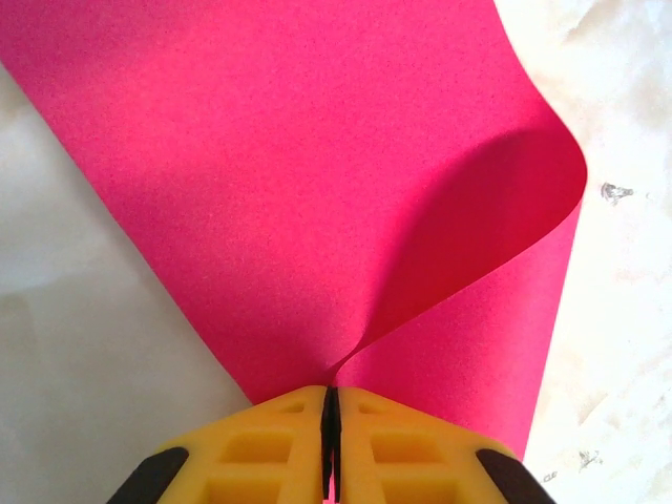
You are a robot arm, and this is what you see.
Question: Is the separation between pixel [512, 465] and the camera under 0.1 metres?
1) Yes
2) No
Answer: 1) Yes

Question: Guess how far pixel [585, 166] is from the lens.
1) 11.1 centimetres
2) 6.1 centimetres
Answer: 1) 11.1 centimetres

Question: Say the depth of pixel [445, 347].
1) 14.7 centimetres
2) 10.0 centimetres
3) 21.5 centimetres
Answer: 2) 10.0 centimetres

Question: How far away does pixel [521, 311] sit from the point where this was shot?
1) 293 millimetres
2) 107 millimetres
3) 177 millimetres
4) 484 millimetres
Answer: 2) 107 millimetres

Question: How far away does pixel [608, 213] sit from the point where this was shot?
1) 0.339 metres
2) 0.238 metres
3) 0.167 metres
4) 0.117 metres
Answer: 4) 0.117 metres

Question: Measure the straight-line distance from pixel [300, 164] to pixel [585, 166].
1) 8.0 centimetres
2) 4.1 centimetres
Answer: 1) 8.0 centimetres

